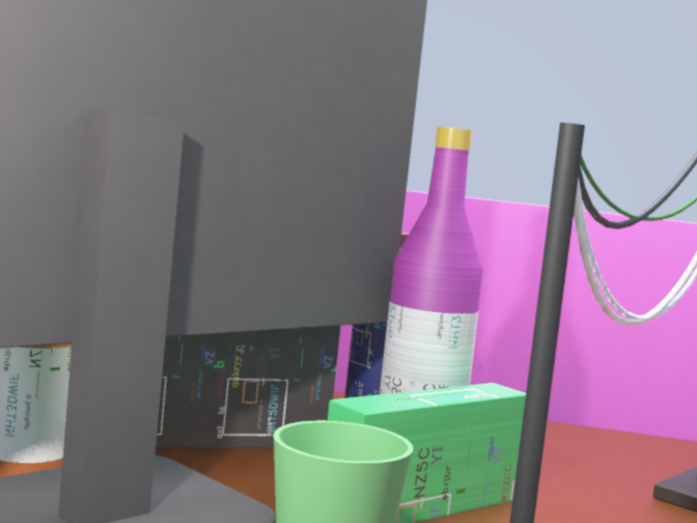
The box at (447, 444) is how far from the camera in inches?
29.8 inches
How much more remote from the camera is the point at (380, 280) than the point at (372, 453) in inches?
9.1 inches
how far away is the bottle at (436, 283) from the camera in this shot
(in inches)
31.6 inches
Please determine how far apart the bottle at (436, 283) and the box at (447, 444) are. (in inches)
5.2 inches
